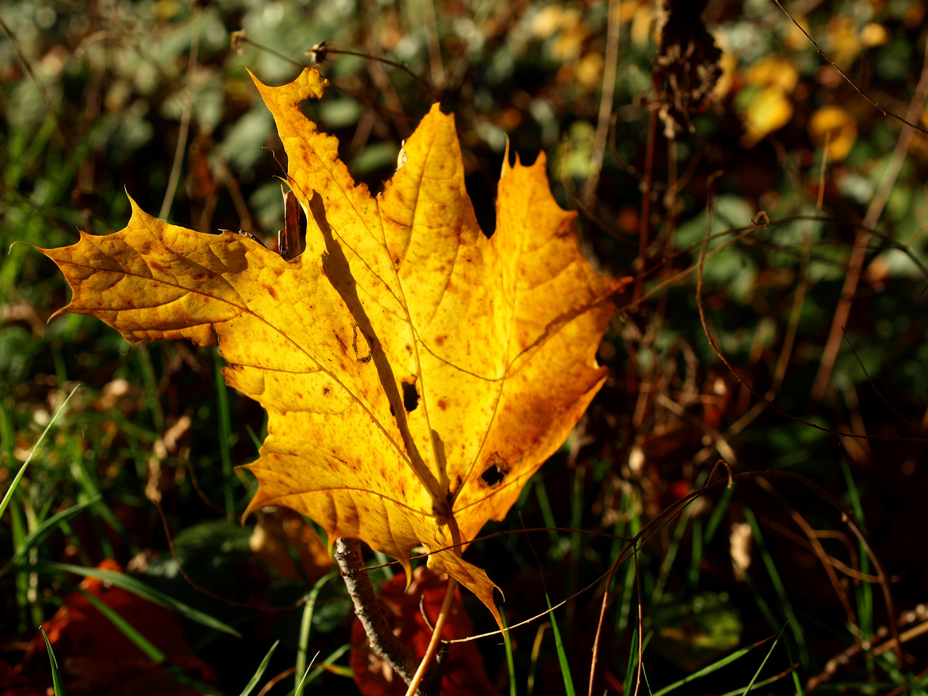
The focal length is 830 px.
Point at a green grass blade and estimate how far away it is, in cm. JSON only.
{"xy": [145, 594], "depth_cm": 20.5}
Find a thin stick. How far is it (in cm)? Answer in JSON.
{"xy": [182, 125], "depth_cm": 28.9}
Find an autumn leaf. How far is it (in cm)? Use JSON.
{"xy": [379, 333], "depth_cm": 16.9}
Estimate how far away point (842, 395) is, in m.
0.325
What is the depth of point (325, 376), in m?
0.168
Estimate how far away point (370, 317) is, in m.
0.168
